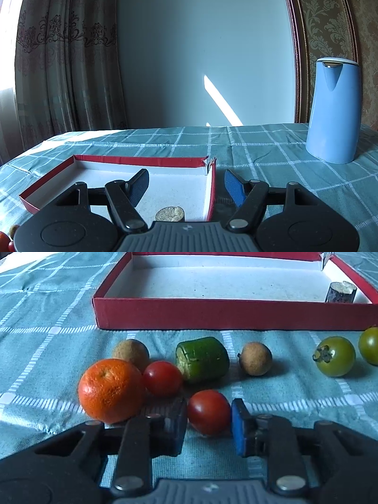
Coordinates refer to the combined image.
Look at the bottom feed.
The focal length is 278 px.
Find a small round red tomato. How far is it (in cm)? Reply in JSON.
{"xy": [208, 411], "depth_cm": 15.1}
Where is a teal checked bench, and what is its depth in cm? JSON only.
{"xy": [348, 398], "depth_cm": 19.0}
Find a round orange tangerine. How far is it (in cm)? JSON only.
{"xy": [112, 391], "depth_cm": 15.4}
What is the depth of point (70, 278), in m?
0.378
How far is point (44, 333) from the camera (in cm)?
25.2
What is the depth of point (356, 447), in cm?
7.5
